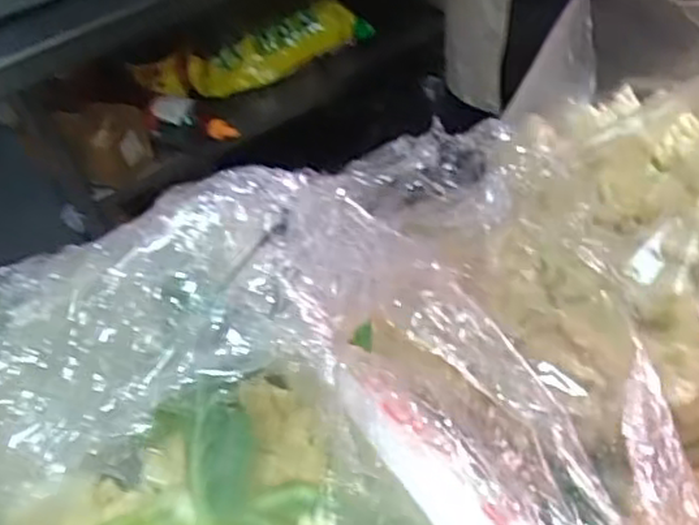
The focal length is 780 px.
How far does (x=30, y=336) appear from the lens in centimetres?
45.2

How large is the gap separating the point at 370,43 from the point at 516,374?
3.631 ft

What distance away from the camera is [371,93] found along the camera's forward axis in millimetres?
1563

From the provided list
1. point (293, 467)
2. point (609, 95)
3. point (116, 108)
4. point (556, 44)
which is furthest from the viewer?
point (116, 108)

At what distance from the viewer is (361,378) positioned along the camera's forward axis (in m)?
0.44

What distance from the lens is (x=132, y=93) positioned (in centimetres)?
128.6

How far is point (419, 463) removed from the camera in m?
0.41

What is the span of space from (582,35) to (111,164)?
2.872 feet

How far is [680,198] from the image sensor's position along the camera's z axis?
1.882 ft

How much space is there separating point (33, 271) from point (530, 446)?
1.028ft

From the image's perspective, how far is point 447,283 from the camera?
45.3 cm

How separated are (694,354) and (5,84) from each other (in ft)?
2.98

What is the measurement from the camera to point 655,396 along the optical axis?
1.188 ft

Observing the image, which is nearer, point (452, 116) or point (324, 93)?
point (324, 93)

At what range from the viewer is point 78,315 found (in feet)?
1.44

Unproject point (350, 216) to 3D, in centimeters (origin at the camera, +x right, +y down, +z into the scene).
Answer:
(0.1, -2.7, 46.1)

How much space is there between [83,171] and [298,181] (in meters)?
0.91

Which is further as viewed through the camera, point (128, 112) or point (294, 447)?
point (128, 112)

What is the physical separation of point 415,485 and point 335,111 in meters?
1.22

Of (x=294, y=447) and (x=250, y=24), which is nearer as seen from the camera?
(x=294, y=447)

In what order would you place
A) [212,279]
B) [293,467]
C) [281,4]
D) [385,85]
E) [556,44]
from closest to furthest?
[212,279] → [293,467] → [556,44] → [281,4] → [385,85]

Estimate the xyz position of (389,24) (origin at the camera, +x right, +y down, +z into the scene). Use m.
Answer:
(0.077, -0.452, 1.479)

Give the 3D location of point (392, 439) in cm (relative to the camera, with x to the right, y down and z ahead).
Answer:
(2.3, 9.4, 41.8)
